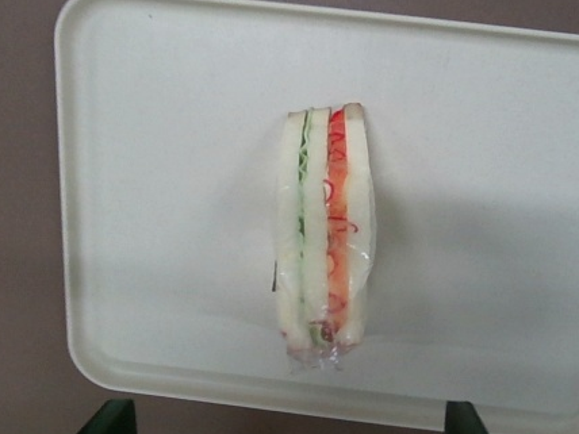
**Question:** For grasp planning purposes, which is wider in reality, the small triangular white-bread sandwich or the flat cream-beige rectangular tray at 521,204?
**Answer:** the flat cream-beige rectangular tray

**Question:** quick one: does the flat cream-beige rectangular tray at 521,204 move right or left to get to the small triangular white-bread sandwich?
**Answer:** left

